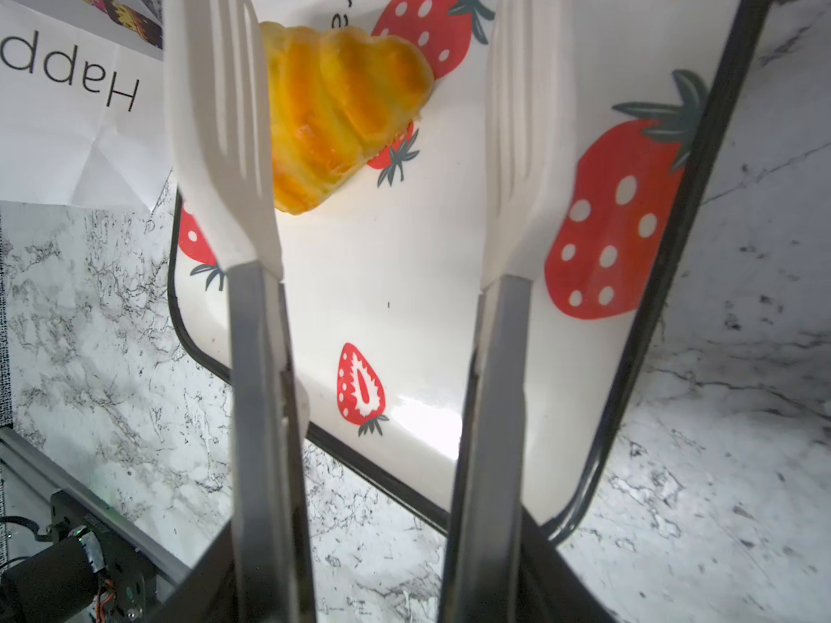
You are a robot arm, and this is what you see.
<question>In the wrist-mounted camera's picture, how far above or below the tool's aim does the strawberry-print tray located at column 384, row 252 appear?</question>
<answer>17 millimetres up</answer>
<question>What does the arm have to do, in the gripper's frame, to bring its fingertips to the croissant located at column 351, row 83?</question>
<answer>20 millimetres left, 87 millimetres up, 105 millimetres forward</answer>
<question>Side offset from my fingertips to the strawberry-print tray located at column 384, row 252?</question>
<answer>8 millimetres left</answer>
